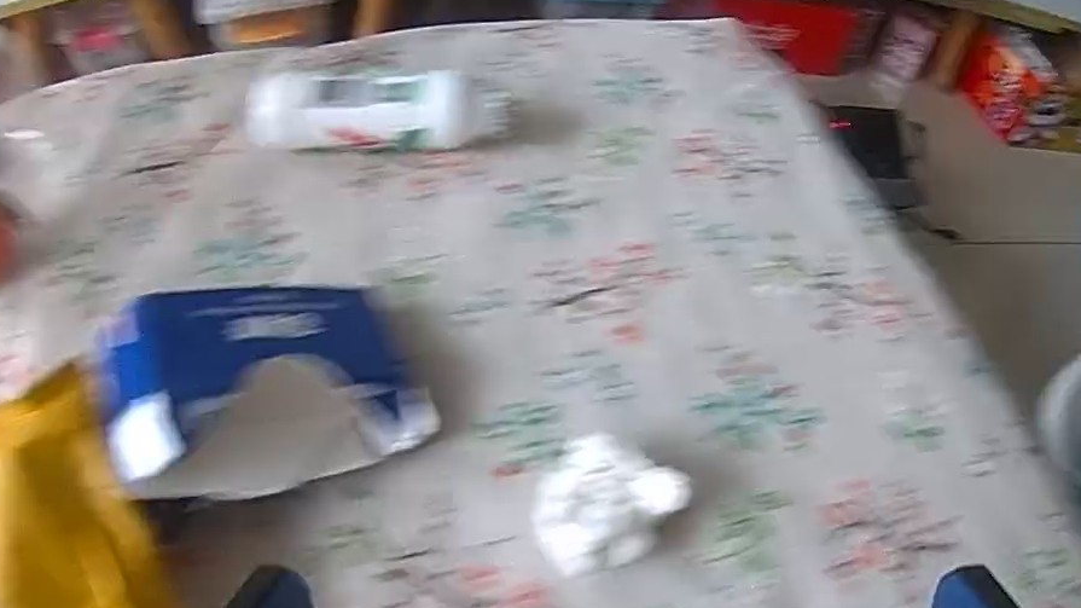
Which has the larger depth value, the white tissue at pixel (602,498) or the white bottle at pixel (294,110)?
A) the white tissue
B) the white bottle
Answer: B) the white bottle
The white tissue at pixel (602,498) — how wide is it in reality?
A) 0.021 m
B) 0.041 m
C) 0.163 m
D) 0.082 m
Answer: B) 0.041 m
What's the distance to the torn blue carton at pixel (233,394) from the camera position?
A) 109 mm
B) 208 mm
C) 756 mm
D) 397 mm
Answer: B) 208 mm
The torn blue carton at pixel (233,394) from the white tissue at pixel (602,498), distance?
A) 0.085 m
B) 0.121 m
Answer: B) 0.121 m
